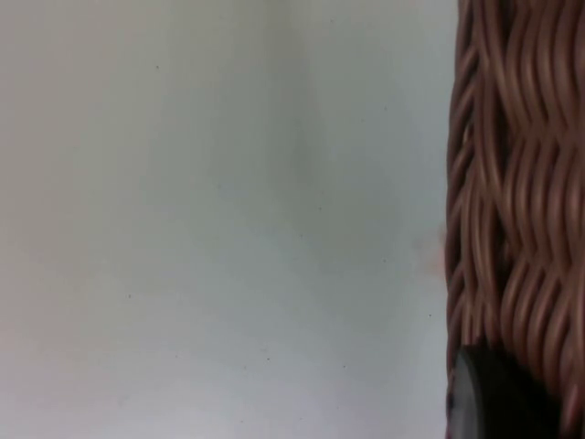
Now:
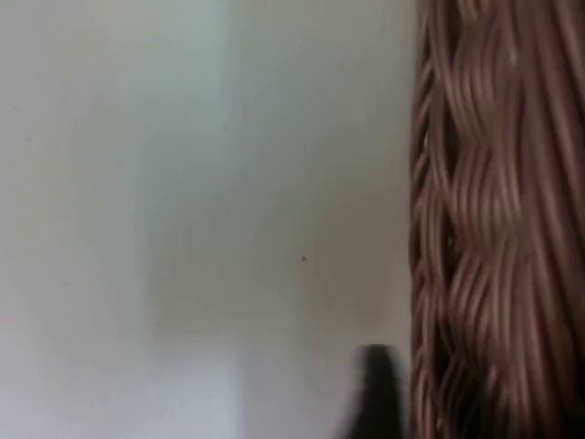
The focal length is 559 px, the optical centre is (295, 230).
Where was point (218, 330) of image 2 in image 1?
[88, 336]
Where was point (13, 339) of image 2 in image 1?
out of view
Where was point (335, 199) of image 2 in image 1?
[142, 269]
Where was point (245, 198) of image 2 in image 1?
[96, 273]
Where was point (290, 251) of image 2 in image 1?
[121, 296]
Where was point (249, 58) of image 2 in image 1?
[93, 212]
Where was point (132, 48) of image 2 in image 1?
[38, 215]
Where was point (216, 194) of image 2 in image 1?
[81, 273]
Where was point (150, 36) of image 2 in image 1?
[46, 209]
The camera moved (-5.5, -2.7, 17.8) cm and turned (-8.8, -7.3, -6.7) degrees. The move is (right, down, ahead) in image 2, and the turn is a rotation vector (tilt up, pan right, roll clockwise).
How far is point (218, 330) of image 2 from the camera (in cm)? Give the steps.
In image 1: (88, 336)
Lens distortion: small
Corrected for the turn = (88, 336) rotated by (8.8, 7.3, 6.7) degrees = (163, 227)
Shift in y = 227 - 330 = -103 px
Pixels from centre = 227 - 230 = -3 px
Depth = (focal length · move down - pixels from centre · move ahead) / shift = (559 · (-2.7) - (-3) · 17.8) / (-103) = (-1509.3 - (-53.4)) / (-103) = -1455.9 / (-103) = 14.1 cm
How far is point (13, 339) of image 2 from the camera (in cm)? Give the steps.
In image 1: out of view, so can't triangulate
Estimated depth ≈ 12.3 cm
